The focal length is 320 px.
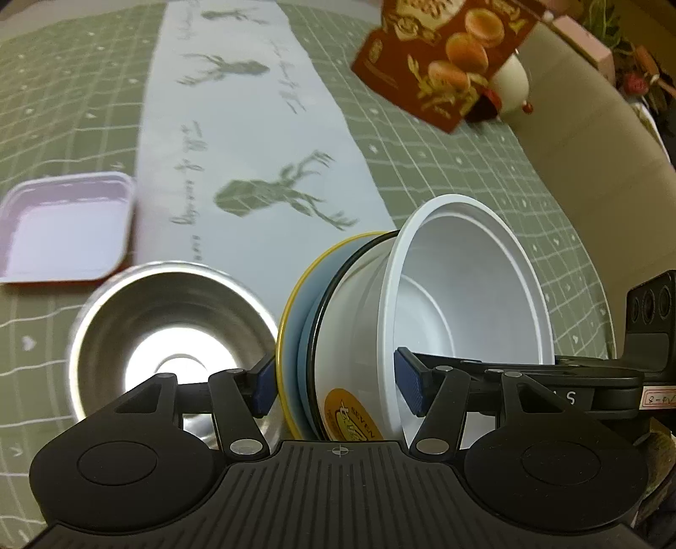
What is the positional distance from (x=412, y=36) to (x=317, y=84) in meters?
0.200

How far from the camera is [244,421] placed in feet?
0.227

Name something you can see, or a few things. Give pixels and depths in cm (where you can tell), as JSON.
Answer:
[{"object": "cloth", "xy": [42, 106]}, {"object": "steel bowl", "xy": [169, 330], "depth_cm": 23.7}, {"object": "white plastic bowl", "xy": [473, 296], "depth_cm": 18.6}, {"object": "white round ornament", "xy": [511, 80], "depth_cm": 53.0}, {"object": "red-brown egg snack bag", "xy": [444, 59], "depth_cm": 44.8}, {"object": "white deer runner", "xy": [254, 127], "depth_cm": 37.6}]

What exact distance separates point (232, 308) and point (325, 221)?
0.514 ft

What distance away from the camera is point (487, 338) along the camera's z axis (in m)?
0.184

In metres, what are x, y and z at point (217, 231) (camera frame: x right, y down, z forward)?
(-0.122, -0.048, 0.300)

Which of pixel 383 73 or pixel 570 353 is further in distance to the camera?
pixel 383 73

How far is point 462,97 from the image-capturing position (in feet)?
1.635

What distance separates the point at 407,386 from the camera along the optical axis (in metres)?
0.113

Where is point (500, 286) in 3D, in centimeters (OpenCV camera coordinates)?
(9.8, 0.4, 17.4)

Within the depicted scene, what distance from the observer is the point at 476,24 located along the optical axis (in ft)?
1.250

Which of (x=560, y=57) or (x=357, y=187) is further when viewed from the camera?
(x=560, y=57)

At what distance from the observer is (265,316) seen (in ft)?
0.768

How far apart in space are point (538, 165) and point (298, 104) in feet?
2.030

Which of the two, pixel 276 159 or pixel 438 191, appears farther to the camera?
pixel 438 191

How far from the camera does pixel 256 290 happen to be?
29.0 centimetres

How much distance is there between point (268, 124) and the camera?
0.386 m

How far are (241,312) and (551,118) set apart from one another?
2.739 ft
